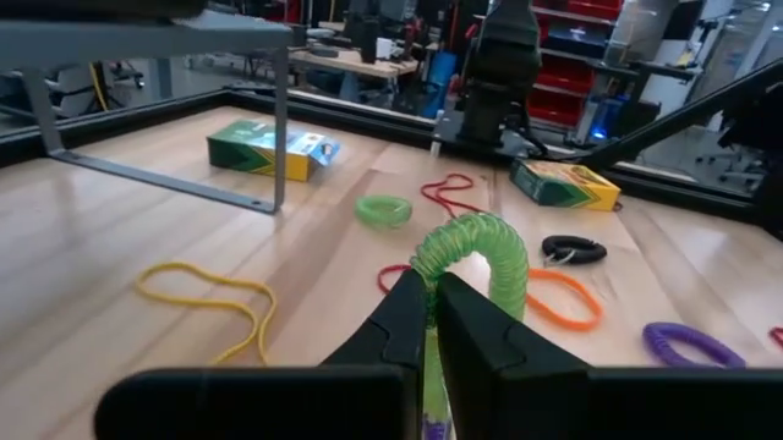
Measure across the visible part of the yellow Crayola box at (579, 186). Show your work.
True size ~ 11.5 cm
Endpoints: (511, 179), (619, 191)
Apparent size = sqrt((619 - 511)**2 + (191 - 179)**2) = 109 px
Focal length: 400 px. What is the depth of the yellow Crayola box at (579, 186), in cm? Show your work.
Distance from the camera = focal length * true size / apparent size = 400 * 11.5 / 109 = 42.2 cm
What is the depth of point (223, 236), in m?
0.276
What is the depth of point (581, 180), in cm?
43.7
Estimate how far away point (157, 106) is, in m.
0.452
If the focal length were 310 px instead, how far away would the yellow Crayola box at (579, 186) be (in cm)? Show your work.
Distance from the camera = focal length * true size / apparent size = 310 * 11.5 / 109 = 32.7 cm
